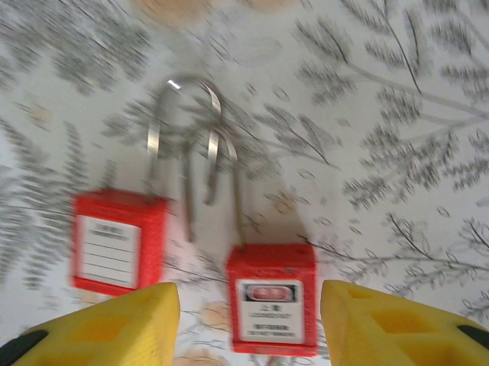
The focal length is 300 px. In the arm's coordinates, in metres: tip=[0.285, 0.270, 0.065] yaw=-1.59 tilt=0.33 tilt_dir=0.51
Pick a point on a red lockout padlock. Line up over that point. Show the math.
Red lockout padlock: pixel (270, 276)
Spot straight below the gripper: (263, 252)
Offset right in the picture ~ 0.003 m
Offset up in the picture ~ -0.008 m
Picture right, in the arm's axes = (cos(yaw), sin(yaw)) = (cos(-1.59), sin(-1.59)) = (-0.019, -1.000)
Picture up, in the arm's axes = (-sin(yaw), cos(yaw)) = (1.000, -0.019)
Move = offset right * picture right + offset up * picture up = 0.003 * (-0.019, -1.000) + (-0.008) * (1.000, -0.019) = (-0.008, -0.003) m
Goal = tip + move = (0.285, 0.270) + (-0.008, -0.003) = (0.277, 0.267) m
Distance to move = sqrt((-0.008)**2 + (-0.003)**2) = 0.009 m
Lined up already (within 0.02 m)? 0.009 < 0.02, so yes
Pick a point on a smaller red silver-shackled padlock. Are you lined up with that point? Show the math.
Smaller red silver-shackled padlock: pixel (119, 224)
Spot straight below the gripper: (263, 252)
Offset right in the picture ~ -0.062 m
Offset up in the picture ~ 0.013 m
Picture right, in the arm's axes = (cos(yaw), sin(yaw)) = (cos(-1.59), sin(-1.59)) = (-0.019, -1.000)
Picture up, in the arm's axes = (-sin(yaw), cos(yaw)) = (1.000, -0.019)
Move = offset right * picture right + offset up * picture up = -0.062 * (-0.019, -1.000) + 0.013 * (1.000, -0.019) = (0.014, 0.062) m
Goal = tip + move = (0.285, 0.270) + (0.014, 0.062) = (0.299, 0.332) m
Distance to move = sqrt(0.014**2 + 0.062**2) = 0.064 m
Lined up (within 0.02 m)? 0.064 >= 0.02, so no
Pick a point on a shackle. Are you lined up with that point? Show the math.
Shackle: pixel (173, 83)
Spot straight below the gripper: (263, 252)
Offset right in the picture ~ -0.041 m
Offset up in the picture ~ 0.074 m
Picture right, in the arm's axes = (cos(yaw), sin(yaw)) = (cos(-1.59), sin(-1.59)) = (-0.019, -1.000)
Picture up, in the arm's axes = (-sin(yaw), cos(yaw)) = (1.000, -0.019)
Move = offset right * picture right + offset up * picture up = -0.041 * (-0.019, -1.000) + 0.074 * (1.000, -0.019) = (0.075, 0.040) m
Goal = tip + move = (0.285, 0.270) + (0.075, 0.040) = (0.360, 0.310) m
Distance to move = sqrt(0.075**2 + 0.040**2) = 0.085 m
Lined up (within 0.02 m)? 0.085 >= 0.02, so no
